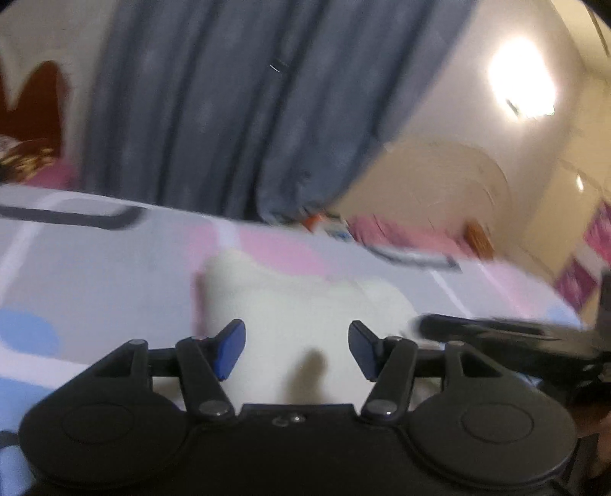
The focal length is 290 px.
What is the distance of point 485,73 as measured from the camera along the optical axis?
105.7cm

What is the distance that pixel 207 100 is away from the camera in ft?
2.970

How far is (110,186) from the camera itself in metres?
0.954

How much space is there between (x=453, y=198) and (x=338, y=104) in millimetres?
965

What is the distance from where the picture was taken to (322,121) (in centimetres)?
103.2

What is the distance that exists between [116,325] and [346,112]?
44.22 inches

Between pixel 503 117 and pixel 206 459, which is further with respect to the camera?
pixel 503 117

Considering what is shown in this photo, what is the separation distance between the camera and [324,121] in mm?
1032

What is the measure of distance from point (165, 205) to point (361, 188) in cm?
89.9

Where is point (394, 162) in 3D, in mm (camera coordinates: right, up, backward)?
(474, 475, -1284)

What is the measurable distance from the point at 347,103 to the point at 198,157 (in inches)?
25.01

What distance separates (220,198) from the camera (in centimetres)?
119.9

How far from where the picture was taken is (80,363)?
5.78 inches

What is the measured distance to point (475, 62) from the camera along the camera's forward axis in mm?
1012

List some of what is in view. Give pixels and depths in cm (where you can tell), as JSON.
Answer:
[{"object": "patterned bed sheet", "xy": [95, 260], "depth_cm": 22.5}, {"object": "small cream garment", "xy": [301, 305]}]

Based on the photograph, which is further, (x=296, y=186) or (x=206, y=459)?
(x=296, y=186)

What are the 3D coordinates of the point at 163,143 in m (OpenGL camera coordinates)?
(-0.510, 0.443, -0.933)

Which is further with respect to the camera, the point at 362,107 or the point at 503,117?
the point at 503,117
